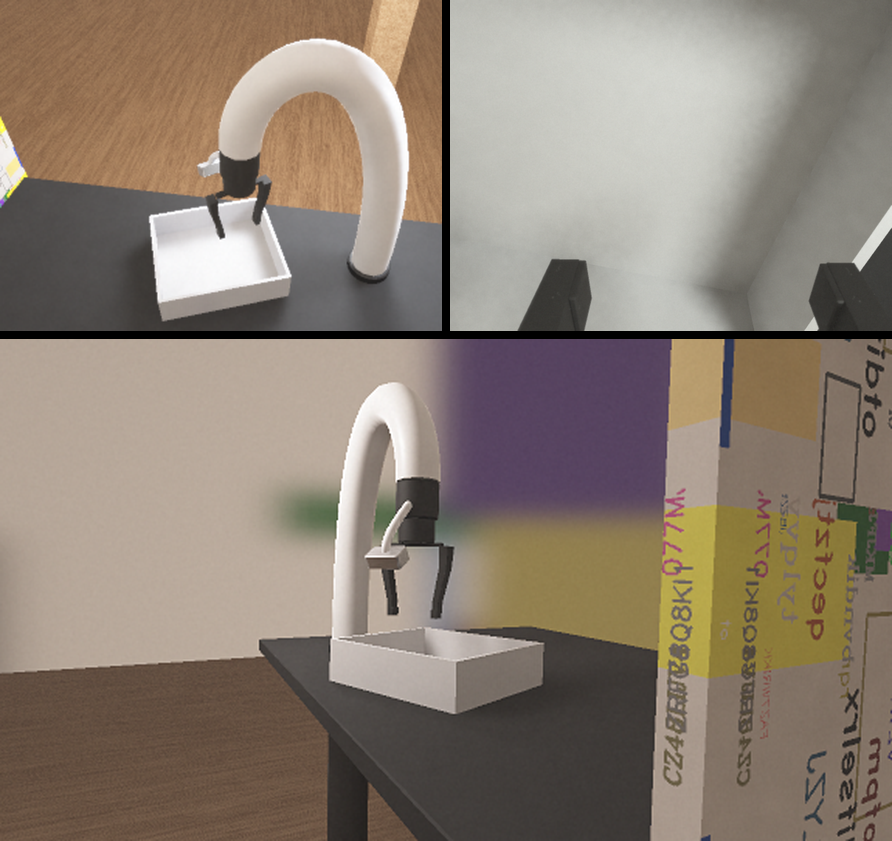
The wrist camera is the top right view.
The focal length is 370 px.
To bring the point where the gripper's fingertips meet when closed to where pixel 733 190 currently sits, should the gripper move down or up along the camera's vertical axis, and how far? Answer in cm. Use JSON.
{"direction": "up", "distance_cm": 2.3}

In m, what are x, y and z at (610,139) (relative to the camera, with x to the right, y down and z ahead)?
(-0.034, -0.015, 0.211)

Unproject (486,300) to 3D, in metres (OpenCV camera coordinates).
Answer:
(-0.108, 0.079, 0.217)

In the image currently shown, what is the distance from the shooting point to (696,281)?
267 mm

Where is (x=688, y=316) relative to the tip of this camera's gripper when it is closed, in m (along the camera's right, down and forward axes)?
(0.002, 0.061, 0.121)

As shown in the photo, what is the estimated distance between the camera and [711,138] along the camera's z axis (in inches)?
8.26

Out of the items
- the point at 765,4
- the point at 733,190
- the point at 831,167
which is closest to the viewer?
the point at 765,4

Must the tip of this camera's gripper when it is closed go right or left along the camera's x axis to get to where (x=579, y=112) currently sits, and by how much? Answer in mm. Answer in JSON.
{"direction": "left", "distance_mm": 60}

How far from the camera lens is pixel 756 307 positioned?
251 millimetres

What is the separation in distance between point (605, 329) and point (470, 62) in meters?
0.166

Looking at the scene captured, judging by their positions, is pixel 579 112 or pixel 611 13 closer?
pixel 611 13

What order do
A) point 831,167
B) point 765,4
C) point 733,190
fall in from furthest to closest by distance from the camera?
point 733,190 > point 831,167 > point 765,4

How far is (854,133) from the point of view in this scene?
7.34 inches

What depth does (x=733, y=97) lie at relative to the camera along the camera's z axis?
0.197 metres

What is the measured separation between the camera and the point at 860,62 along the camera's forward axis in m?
0.187

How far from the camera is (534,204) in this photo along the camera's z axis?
23.4 cm

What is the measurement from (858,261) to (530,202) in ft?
0.609

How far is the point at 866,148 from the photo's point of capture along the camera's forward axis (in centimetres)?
17.4

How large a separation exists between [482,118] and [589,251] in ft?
0.358

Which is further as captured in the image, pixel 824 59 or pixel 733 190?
pixel 733 190

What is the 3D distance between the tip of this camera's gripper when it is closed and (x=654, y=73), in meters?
0.111

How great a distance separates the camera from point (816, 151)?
0.700 ft

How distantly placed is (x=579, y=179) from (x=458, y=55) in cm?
9.0

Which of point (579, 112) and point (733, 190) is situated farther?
point (733, 190)

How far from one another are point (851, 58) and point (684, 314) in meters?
0.182

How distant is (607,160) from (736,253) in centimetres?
10.9

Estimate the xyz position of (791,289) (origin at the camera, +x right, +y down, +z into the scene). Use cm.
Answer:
(6.9, 7.1, 21.2)
